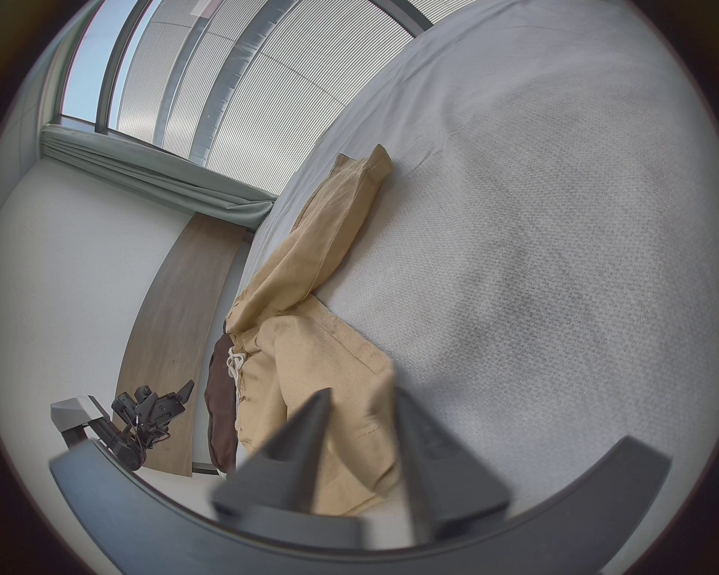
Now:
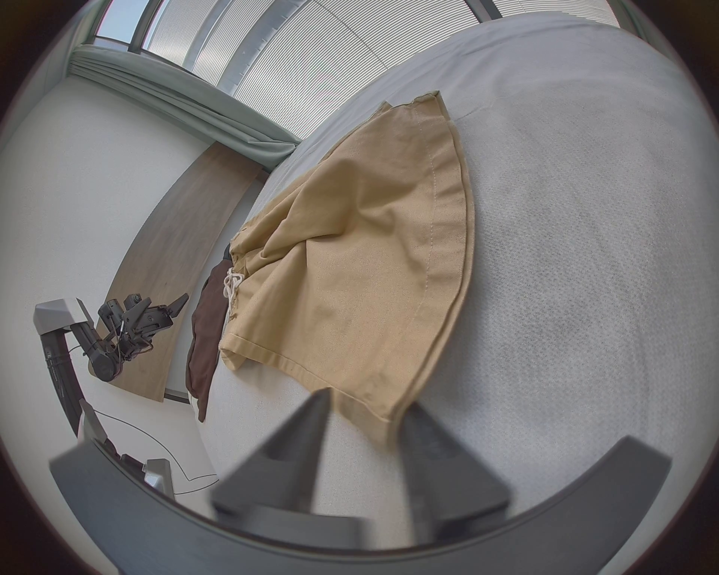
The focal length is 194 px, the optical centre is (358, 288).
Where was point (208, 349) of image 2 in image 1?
[226, 428]
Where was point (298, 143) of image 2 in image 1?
[274, 200]
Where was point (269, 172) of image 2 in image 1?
[252, 233]
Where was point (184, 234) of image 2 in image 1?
[182, 309]
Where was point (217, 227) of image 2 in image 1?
[213, 296]
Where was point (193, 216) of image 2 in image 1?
[188, 289]
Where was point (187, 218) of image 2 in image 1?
[183, 293]
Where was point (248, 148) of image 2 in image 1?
[228, 213]
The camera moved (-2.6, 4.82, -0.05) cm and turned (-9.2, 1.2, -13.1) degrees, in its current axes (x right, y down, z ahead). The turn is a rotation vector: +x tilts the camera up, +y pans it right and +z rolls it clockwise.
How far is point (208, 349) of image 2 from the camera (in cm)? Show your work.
Same point in image 1: (226, 428)
Lens distortion: too large to triangulate
Depth by eye ~ 36.4 cm
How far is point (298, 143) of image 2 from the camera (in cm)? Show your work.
Same point in image 1: (274, 200)
Lens distortion: too large to triangulate
Depth by eye ~ 101.3 cm
